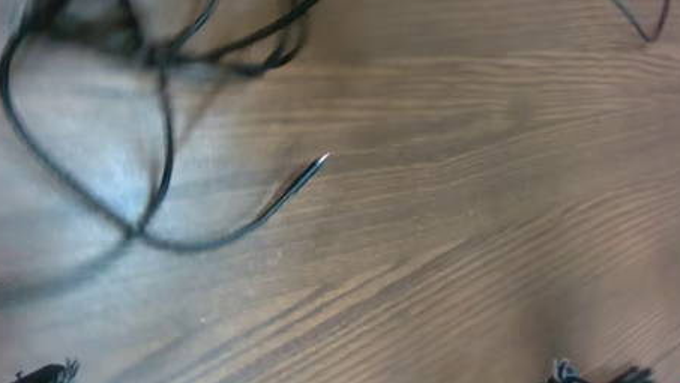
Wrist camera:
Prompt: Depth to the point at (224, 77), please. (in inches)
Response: 12.9 in

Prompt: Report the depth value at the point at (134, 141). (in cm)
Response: 29.1 cm

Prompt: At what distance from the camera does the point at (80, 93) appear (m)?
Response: 0.277 m

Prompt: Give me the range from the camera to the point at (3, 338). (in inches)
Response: 9.6 in

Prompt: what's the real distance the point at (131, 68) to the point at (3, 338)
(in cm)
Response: 16.8 cm

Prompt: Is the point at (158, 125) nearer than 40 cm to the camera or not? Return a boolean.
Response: true

